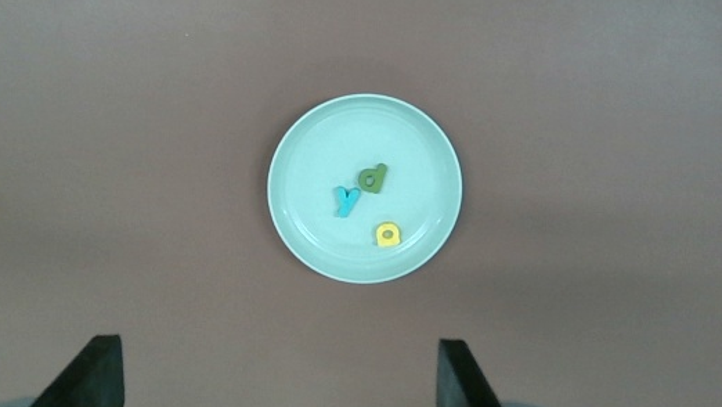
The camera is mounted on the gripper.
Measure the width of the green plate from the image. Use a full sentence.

The width across the green plate works out to 19.9 cm.

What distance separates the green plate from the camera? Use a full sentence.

From where the picture was taken, the green plate is about 57.4 cm away.

